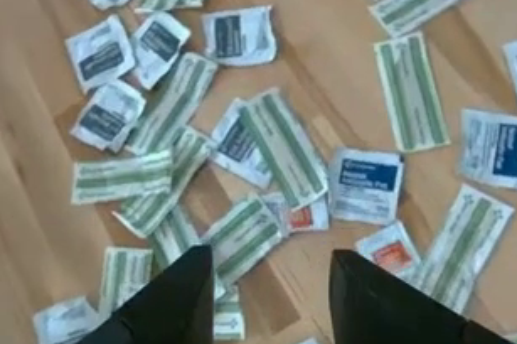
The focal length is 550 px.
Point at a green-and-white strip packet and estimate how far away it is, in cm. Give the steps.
Position in the image: (462, 247)
Endpoints: (438, 236), (486, 260)
Span in the image = sqrt((486 - 438)^2 + (260 - 236)^2) = 54 px
True span ≈ 3.2 cm
Depth = focal length * true span / span in the image = 550 * 3.2 / 54 = 32.6 cm
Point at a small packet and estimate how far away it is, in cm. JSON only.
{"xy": [501, 137], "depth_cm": 35.7}
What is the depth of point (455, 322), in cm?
7.4
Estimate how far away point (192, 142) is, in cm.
39.7
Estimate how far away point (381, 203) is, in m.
0.359
